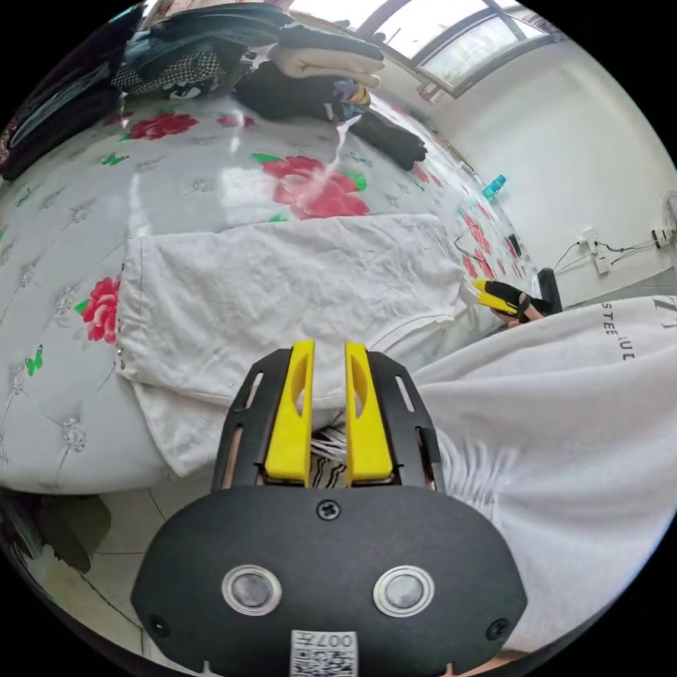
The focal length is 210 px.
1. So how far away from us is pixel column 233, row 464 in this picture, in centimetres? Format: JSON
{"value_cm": 5.8}
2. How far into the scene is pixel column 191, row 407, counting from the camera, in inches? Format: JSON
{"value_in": 6.0}
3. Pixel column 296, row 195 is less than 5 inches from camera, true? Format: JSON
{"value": false}
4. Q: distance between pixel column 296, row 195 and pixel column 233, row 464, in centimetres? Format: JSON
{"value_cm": 34.4}
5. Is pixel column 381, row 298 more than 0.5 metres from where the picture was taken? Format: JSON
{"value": false}
